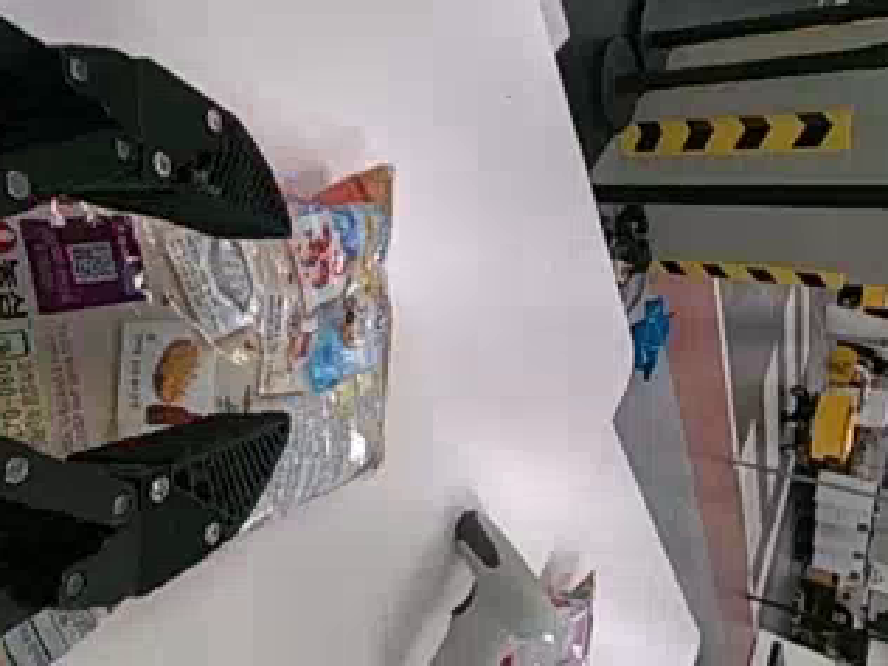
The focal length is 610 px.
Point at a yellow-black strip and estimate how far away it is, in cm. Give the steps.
Position in the image: (813, 130)
Edge pixels: (621, 138), (852, 128)
Apparent span = sqrt((852 - 621)^2 + (138 - 128)^2) = 231 px
True span: about 77.4 cm
Distance from the camera = focal length * true span / apparent span = 610 * 77.4 / 231 = 204.4 cm
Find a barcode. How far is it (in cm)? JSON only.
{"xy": [88, 254], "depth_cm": 19.7}
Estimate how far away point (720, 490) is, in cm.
476.4
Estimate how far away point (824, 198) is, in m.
1.320
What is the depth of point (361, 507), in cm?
37.1
